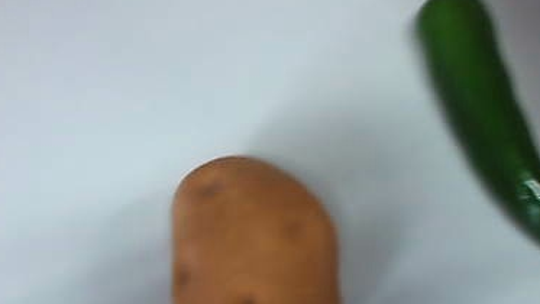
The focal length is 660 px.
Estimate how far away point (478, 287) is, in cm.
28.1
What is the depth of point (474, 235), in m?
0.282
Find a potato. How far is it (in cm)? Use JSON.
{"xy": [255, 269], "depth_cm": 21.7}
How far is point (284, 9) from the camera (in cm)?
30.6
